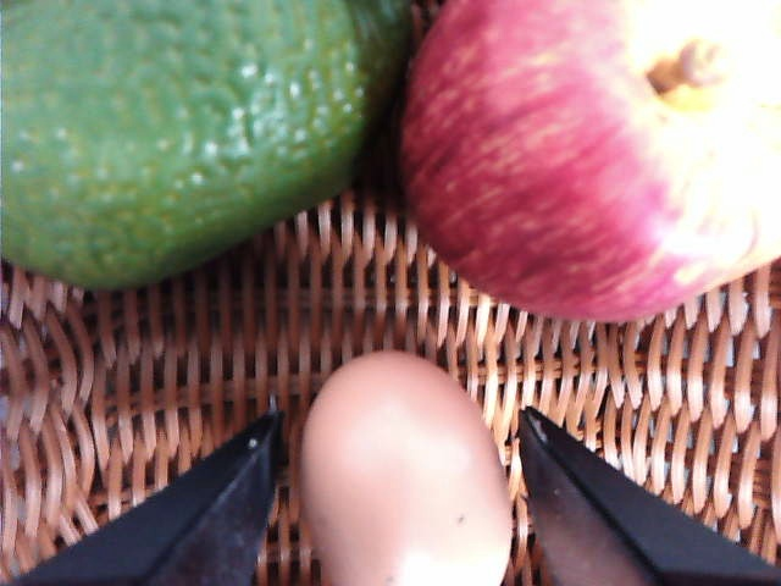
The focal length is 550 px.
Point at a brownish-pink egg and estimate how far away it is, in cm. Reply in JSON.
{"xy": [404, 476], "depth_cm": 10.2}
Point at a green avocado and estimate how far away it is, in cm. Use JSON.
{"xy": [170, 121], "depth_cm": 7.5}
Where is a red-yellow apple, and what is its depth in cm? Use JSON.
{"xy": [572, 158], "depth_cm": 7.0}
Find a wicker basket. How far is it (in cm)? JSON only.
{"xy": [365, 281], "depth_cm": 13.7}
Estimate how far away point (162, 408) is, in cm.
13.1
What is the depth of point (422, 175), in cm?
8.7
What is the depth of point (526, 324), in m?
0.14
